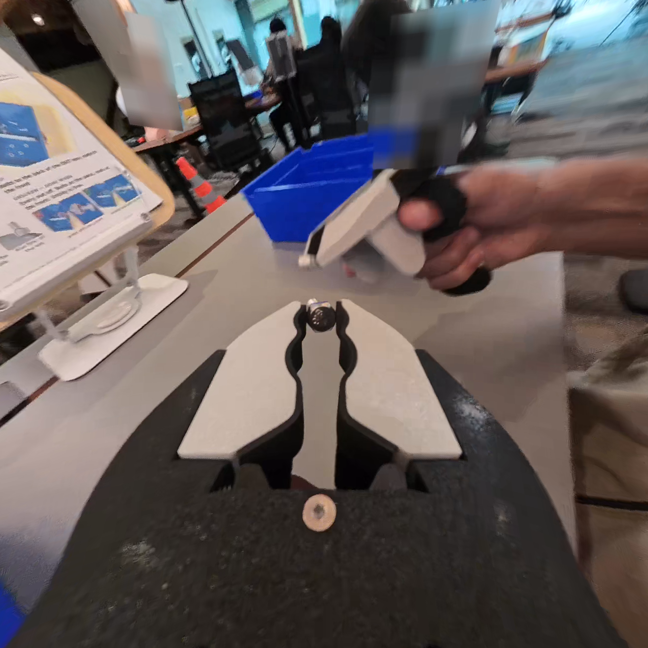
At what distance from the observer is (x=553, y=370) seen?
0.743ft

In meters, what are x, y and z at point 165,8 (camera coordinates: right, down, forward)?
(-2.729, -5.444, 4.693)

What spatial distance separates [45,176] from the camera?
0.339m

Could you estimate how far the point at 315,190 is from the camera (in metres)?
0.392

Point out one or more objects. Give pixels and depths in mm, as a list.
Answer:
- instruction sheet (70, 196): 352 mm
- blue bin (315, 196): 401 mm
- grey table (245, 273): 470 mm
- nut (305, 261): 159 mm

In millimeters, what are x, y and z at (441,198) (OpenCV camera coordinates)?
(67, -72, 155)

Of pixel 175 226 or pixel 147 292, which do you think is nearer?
pixel 147 292

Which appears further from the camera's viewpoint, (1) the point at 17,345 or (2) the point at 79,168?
(1) the point at 17,345

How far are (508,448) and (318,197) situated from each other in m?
0.404

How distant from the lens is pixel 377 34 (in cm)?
16.8

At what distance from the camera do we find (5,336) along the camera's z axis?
1.296 meters

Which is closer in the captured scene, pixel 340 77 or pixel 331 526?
pixel 331 526

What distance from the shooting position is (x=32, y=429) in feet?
1.093

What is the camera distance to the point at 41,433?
32.6cm

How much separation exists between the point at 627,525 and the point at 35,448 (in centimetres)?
54.2

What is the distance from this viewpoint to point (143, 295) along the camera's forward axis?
50.3cm

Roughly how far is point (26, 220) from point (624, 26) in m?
6.687
